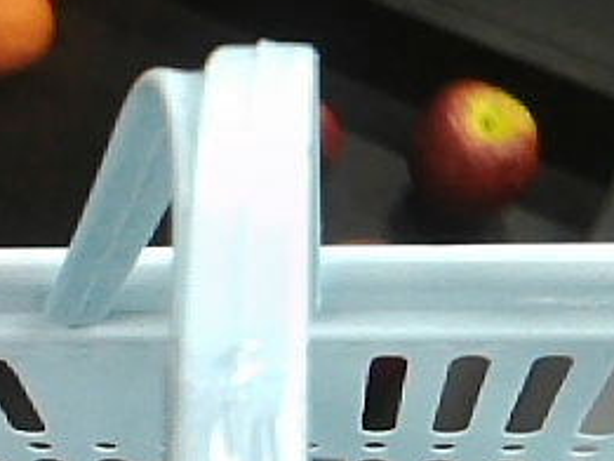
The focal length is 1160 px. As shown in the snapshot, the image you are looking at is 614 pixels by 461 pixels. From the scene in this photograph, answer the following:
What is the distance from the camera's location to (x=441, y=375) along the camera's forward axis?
0.873ft

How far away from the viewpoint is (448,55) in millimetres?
754

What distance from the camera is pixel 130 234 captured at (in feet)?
0.650

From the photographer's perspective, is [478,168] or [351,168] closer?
[478,168]

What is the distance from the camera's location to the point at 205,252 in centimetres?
10.9

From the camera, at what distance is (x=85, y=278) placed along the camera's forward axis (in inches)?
8.75

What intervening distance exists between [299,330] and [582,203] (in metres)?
0.652

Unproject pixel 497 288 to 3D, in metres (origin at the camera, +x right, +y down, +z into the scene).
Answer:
(0.038, 0.012, 0.232)

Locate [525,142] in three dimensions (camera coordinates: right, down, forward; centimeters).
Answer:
(12.5, -5.0, 67.7)

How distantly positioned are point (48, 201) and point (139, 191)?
1.729 ft

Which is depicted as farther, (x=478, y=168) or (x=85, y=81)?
(x=85, y=81)

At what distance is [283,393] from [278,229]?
1.6 cm

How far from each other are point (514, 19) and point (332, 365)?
1.721 feet

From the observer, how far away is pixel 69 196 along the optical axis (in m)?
0.690

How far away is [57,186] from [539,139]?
1.008 feet

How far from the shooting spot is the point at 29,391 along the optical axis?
26.8 cm

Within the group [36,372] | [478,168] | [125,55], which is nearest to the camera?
[36,372]

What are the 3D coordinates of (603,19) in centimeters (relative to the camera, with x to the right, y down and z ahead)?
(20.2, -14.3, 81.3)

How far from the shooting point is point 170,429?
102 mm

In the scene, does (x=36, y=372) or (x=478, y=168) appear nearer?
(x=36, y=372)

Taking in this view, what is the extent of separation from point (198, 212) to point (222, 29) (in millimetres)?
713

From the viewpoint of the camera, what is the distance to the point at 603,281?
0.228 meters

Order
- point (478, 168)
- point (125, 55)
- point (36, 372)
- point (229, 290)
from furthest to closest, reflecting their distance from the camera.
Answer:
point (125, 55) → point (478, 168) → point (36, 372) → point (229, 290)
